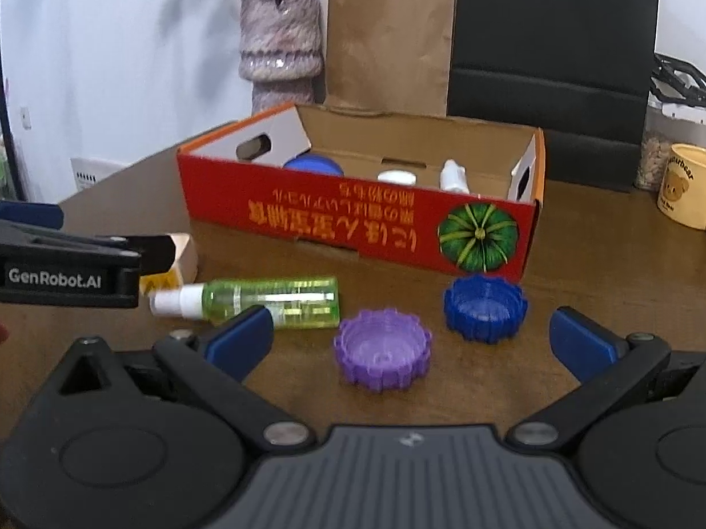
- which way does the red cardboard box near (355, 219) need to move to get to the yellow mug? left or right?
= right
- Does sliding the purple ridged cap near (384, 345) across to the yellow mug bring it closer to the camera or take it farther from the camera?
= farther
- Is the purple ridged cap near (384, 345) down or up from the yellow mug, going by the image?
= down
- How must the purple ridged cap near (384, 345) translate in the camera frame (left/right, up/down, forward/back) to arrive where the red cardboard box near (355, 219) is? (Unit: inches) Use signs: + is right and down and forward.
= (-1.1, -2.7, 4.0)
- In terms of width, is the purple ridged cap near (384, 345) larger than 4 inches? Reply YES or NO.
= NO
